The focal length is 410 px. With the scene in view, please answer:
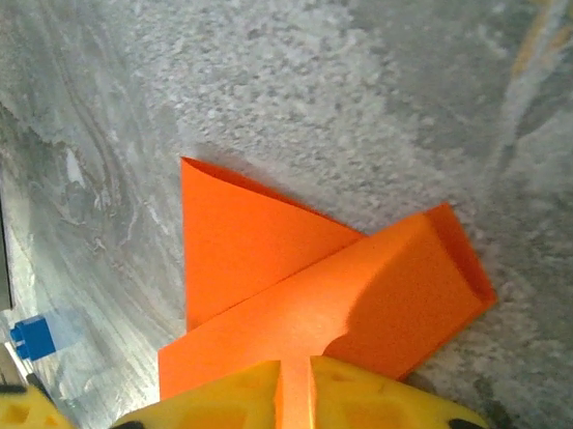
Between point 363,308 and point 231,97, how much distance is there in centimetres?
5.6

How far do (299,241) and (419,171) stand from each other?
0.103 feet

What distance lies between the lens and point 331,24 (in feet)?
0.230

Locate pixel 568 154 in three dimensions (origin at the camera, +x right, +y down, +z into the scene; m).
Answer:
(0.035, -0.007, 0.050)

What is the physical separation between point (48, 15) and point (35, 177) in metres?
0.115

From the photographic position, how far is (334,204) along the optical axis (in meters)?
0.080

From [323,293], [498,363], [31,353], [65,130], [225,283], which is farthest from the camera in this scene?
[31,353]

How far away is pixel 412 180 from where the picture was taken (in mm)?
66

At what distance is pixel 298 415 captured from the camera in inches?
3.91

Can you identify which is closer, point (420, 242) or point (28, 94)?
point (420, 242)

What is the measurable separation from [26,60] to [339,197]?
0.202 metres

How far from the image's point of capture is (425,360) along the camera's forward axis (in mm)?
72

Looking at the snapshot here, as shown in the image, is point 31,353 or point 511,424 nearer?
point 511,424

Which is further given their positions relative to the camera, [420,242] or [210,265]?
[210,265]

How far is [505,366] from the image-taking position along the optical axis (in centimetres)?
6.2

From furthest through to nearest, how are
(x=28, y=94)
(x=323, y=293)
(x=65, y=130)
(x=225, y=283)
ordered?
(x=28, y=94)
(x=65, y=130)
(x=225, y=283)
(x=323, y=293)

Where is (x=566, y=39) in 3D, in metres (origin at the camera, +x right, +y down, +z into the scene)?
(0.033, -0.021, 0.047)

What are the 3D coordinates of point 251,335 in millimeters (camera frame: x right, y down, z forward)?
(-9, 31, 105)

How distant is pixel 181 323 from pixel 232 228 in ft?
0.203

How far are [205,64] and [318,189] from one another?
0.044 metres

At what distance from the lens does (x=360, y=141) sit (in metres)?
0.072

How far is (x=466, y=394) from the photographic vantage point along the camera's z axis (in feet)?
0.223

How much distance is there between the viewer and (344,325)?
0.081 m
